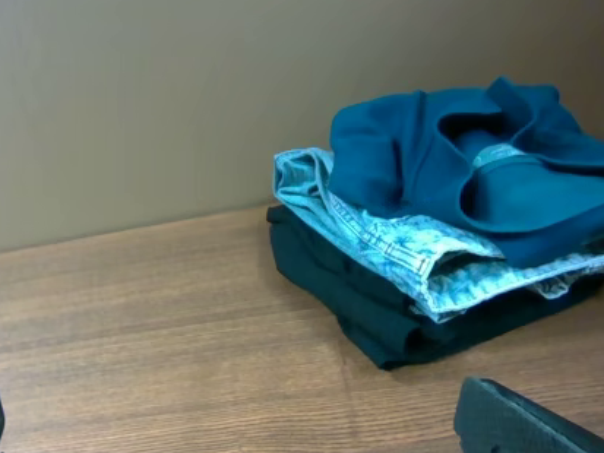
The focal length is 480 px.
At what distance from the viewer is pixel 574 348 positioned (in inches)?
13.88

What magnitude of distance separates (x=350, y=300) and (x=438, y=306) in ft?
0.213

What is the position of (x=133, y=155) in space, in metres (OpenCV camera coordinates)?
(-0.210, -0.088, 0.569)

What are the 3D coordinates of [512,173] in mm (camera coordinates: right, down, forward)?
(146, -38, 354)

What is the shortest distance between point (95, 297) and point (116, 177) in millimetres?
172

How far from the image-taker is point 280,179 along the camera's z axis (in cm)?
52.7

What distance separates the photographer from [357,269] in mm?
419

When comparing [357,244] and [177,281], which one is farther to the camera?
[177,281]

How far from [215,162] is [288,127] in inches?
3.98

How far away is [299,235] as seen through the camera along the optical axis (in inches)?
18.76

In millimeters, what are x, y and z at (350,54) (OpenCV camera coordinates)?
(53, -197, 554)

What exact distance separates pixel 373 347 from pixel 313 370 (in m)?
0.049

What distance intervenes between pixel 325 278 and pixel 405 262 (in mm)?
84

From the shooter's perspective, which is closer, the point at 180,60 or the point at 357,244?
the point at 357,244

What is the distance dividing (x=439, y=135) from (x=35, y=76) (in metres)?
0.436

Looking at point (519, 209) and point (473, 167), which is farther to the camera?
point (473, 167)

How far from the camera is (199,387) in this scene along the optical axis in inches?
13.75

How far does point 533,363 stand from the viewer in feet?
1.126

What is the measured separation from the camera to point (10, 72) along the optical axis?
19.49 inches

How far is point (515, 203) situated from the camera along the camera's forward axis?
0.339 m

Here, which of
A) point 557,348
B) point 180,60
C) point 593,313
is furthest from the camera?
point 180,60

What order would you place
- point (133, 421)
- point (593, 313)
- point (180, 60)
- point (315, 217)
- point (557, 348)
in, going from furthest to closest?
point (180, 60)
point (315, 217)
point (593, 313)
point (557, 348)
point (133, 421)

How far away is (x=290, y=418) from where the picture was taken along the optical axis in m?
0.318
